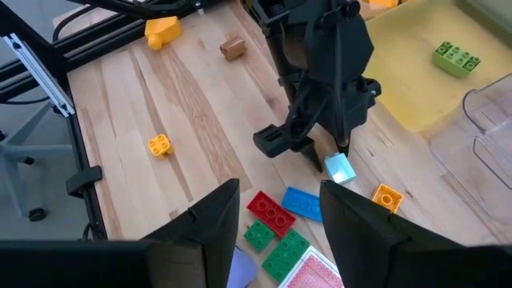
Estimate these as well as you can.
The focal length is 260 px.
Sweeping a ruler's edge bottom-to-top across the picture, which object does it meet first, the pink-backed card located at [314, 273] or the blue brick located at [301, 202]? The pink-backed card
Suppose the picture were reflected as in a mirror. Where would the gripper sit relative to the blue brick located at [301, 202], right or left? Right
